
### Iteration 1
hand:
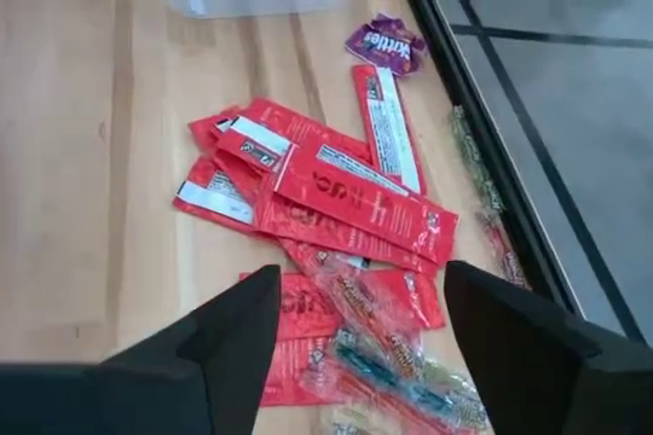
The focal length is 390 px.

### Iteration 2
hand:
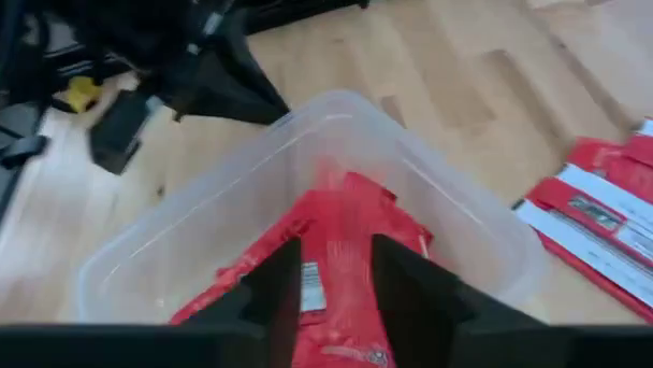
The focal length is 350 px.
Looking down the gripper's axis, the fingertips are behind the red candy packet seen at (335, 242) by 4.8 inches.
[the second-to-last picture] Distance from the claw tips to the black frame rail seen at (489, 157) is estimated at 11.7 inches.
